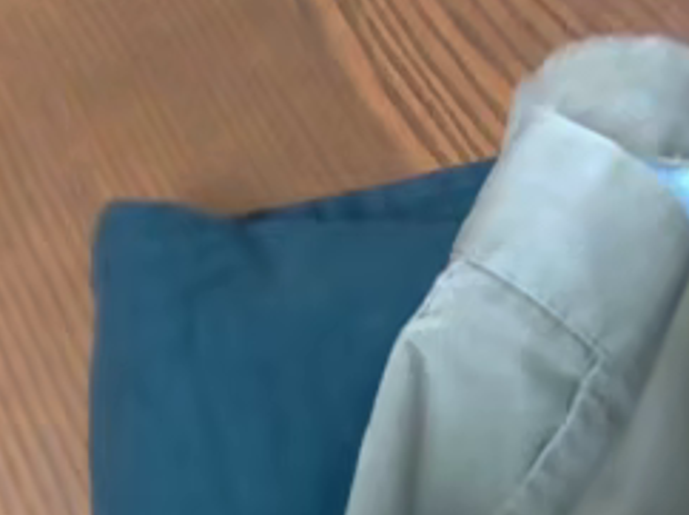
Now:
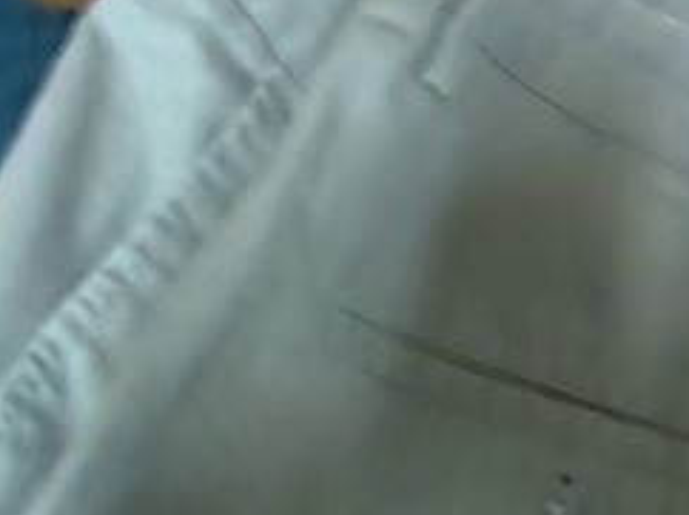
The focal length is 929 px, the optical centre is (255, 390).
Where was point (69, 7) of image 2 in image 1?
[231, 217]
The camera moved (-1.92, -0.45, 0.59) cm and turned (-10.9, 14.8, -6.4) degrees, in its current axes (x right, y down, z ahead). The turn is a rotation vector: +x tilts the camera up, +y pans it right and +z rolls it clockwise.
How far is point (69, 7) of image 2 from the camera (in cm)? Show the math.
In image 1: (231, 217)
Lens distortion: small
Corrected for the turn = (231, 217) rotated by (10.9, -14.8, 6.4) degrees = (7, -3)
Parallax in x = 7 - 69 = -62 px
Pixels from centre = 7 - 255 = -248 px
Depth = (focal length * move right - pixels from centre * move ahead) / parallax = (929 * (-1.92) - (-248) * 0.59) / (-62) = (-1783.68 - (-146.32)) / (-62) = -1637.36 / (-62) = 26.4 cm
